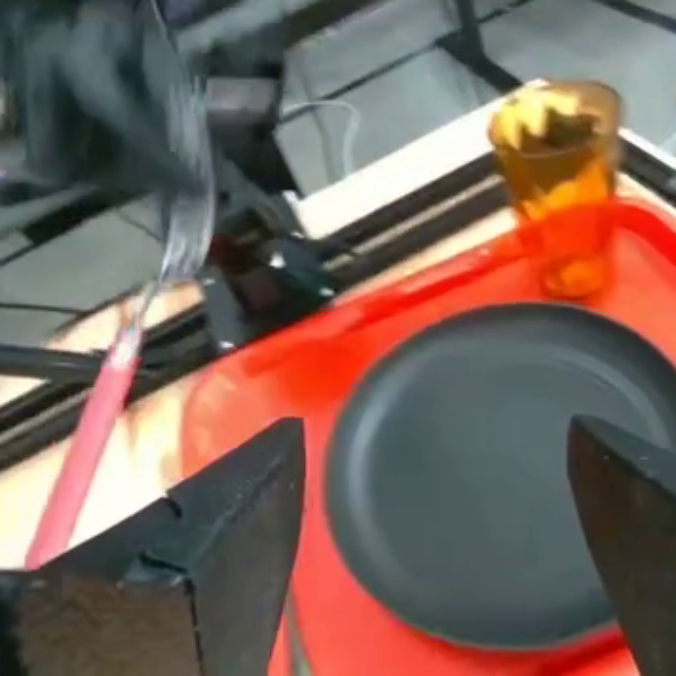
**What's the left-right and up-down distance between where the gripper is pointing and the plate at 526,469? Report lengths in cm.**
8.7 cm to the right, 17.6 cm down

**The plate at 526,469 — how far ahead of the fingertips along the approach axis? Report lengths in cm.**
Approximately 26.5 cm

